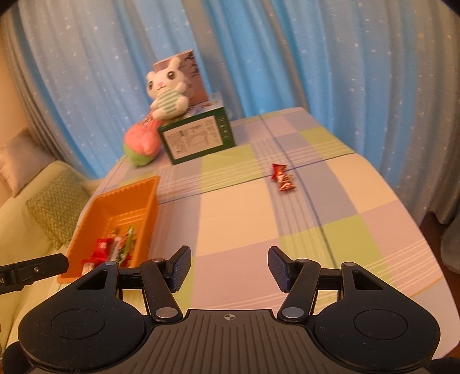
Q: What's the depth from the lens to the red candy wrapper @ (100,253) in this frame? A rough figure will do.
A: approximately 40 centimeters
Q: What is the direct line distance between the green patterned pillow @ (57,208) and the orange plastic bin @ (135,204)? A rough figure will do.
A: approximately 94 centimeters
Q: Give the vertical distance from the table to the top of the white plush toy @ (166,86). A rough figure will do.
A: approximately 27 centimeters
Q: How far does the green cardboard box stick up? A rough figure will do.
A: approximately 13 centimeters
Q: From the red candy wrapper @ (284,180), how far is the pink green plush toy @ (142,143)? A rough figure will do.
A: approximately 47 centimeters
